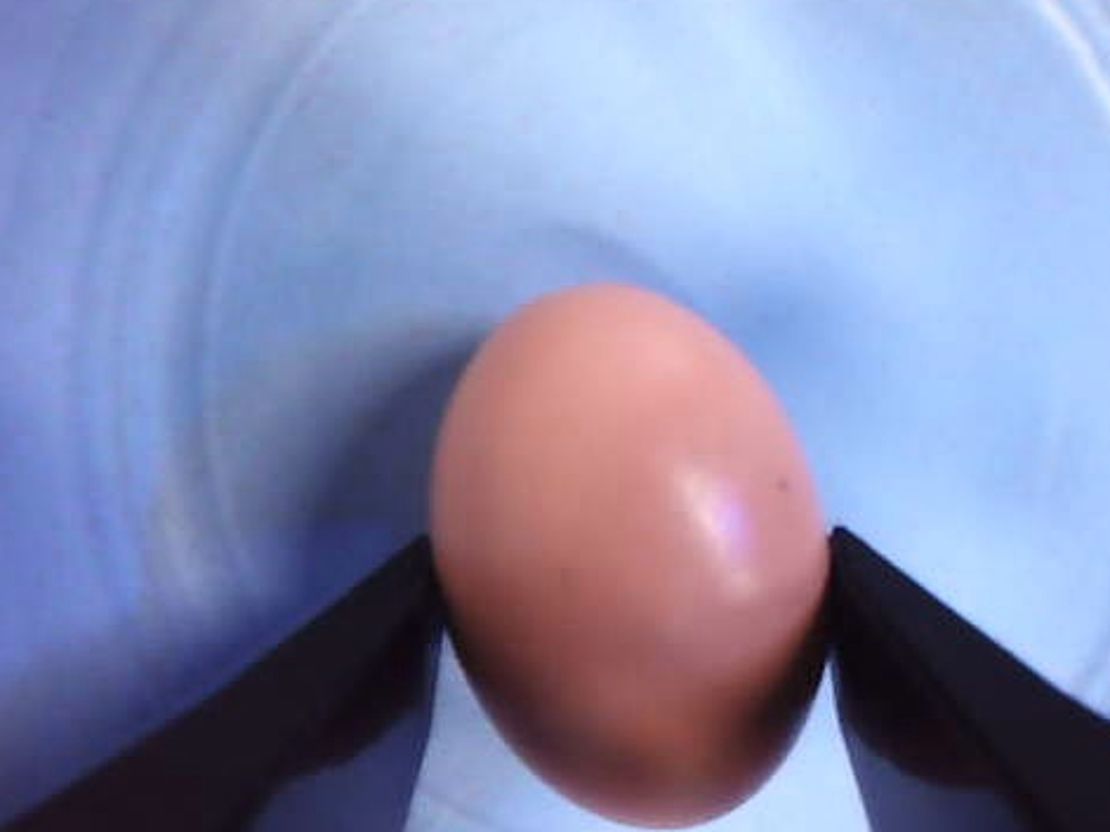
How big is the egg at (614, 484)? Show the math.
Real size ≈ 5.2 cm
Endpoints: (568, 291), (695, 821)
Size in the image = √((695 - 568)² + (821 - 291)²) = 545 px
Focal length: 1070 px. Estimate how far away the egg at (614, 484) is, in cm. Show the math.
Distance = focal length · real size / size in the image = 1070 · 5.2 / 545 = 10.2 cm
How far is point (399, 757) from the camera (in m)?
0.104
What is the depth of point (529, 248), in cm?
13.4
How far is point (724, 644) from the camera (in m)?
0.094
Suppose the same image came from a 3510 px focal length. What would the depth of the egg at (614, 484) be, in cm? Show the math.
Distance = focal length · real size / size in the image = 3510 · 5.2 / 545 = 33.5 cm
